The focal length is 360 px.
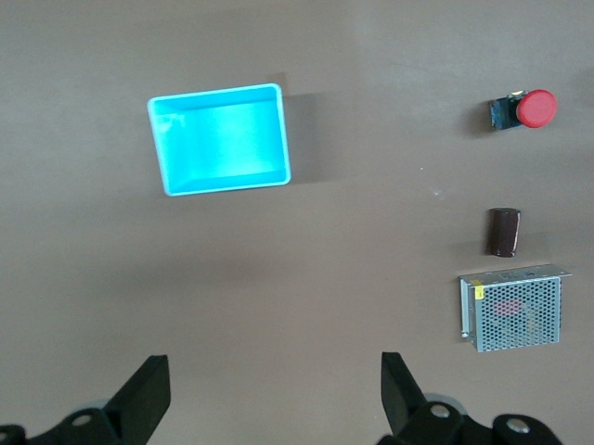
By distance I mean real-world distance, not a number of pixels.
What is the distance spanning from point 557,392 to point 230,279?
1.712 feet

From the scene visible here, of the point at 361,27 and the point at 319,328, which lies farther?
the point at 319,328

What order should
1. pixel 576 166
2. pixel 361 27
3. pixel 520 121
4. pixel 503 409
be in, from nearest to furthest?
pixel 520 121 < pixel 361 27 < pixel 576 166 < pixel 503 409

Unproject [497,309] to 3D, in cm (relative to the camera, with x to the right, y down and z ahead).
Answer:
(26.0, 10.9, 47.0)

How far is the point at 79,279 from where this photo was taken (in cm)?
52.0

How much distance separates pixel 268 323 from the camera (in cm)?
52.7

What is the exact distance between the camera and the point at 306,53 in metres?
0.435

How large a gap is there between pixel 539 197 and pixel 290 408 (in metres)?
0.473

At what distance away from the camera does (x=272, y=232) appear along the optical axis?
49.3 centimetres

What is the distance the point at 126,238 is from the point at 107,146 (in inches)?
4.98

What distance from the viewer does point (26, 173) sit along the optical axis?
1.584ft

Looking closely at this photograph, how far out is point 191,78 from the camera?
446mm

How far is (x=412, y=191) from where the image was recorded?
473 mm

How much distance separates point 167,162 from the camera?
16.18 inches

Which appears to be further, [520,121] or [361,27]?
[361,27]

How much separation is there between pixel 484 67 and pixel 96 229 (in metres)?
0.551

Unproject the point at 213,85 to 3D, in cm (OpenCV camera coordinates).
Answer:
(-10.7, -17.6, 44.8)

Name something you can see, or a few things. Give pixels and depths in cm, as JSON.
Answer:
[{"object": "cyan box", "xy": [220, 140], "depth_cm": 46.4}, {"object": "red button", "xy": [535, 108], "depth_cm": 37.5}]
